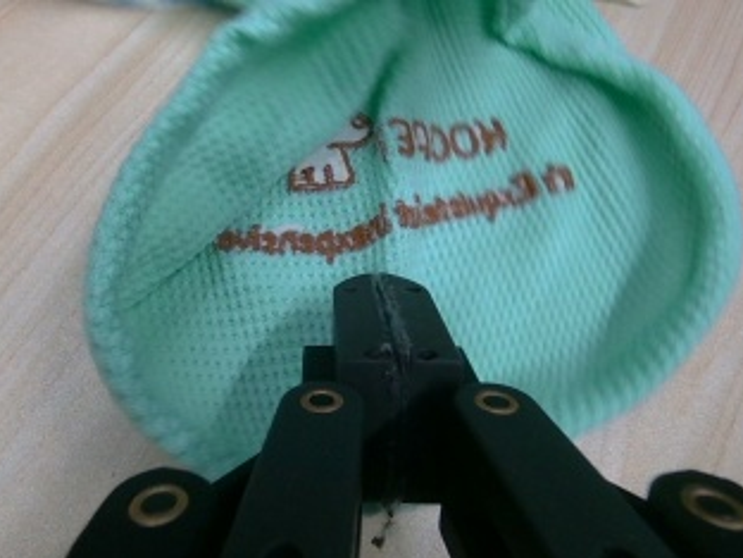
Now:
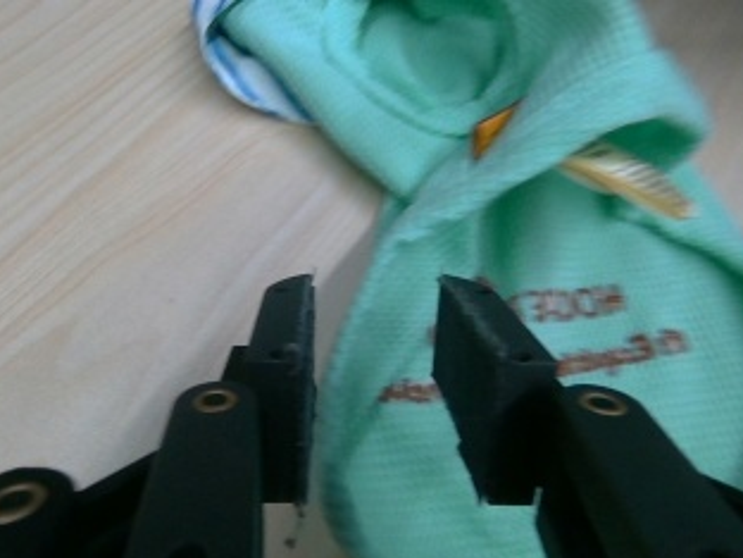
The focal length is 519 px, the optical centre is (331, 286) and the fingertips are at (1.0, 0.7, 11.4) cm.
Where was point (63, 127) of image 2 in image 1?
out of view
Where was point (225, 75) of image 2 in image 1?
out of view
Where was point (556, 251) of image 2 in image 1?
[430, 79]
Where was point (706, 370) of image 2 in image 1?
[590, 208]
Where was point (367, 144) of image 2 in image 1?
out of view
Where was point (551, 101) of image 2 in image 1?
out of view
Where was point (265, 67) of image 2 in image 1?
out of view
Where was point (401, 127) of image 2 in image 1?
out of view
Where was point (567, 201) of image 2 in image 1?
[446, 17]
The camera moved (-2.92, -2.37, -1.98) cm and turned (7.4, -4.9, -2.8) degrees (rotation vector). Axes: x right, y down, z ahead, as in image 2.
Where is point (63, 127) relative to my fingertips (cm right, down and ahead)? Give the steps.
Same point in image 1: out of view, so can't triangulate
Estimated depth ≈ 17.3 cm
Right of the camera = (x − centre x) × depth / focal length = (63 − 331) × 17.3 / 519 = -8.9 cm
Down from the camera = (y − centre y) × depth / focal length = (127 − 286) × 17.3 / 519 = -5.3 cm
Offset = (right, down, depth) − fingertips = (-8.9, -5.3, 17.3) − (1.0, 0.7, 11.4) = (-9.9, -6.0, 5.9) cm
Between the fingers? no
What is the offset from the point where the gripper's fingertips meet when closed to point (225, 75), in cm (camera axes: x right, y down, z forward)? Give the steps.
Same point in image 1: out of view, so can't triangulate
Estimated depth ≈ 17.3 cm
Right of the camera = (x − centre x) × depth / focal length = (225 − 331) × 17.3 / 519 = -3.5 cm
Down from the camera = (y − centre y) × depth / focal length = (75 − 286) × 17.3 / 519 = -7.0 cm
Offset = (right, down, depth) − fingertips = (-3.5, -7.0, 17.3) − (1.0, 0.7, 11.4) = (-4.5, -7.7, 5.9) cm
Between the fingers? no
